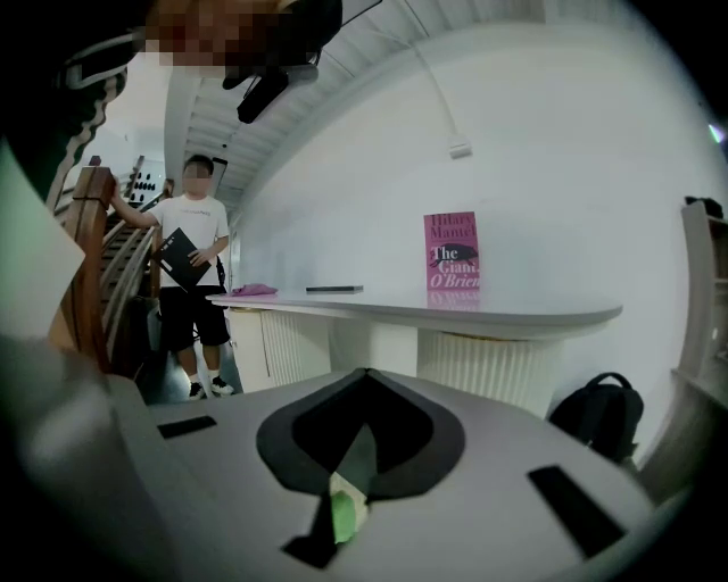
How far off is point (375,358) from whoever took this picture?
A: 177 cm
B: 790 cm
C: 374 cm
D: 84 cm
D
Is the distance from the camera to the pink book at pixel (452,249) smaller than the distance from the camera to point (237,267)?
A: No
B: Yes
B
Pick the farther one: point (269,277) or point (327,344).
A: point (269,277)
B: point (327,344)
A
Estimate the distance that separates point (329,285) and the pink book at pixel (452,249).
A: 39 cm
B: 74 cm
B
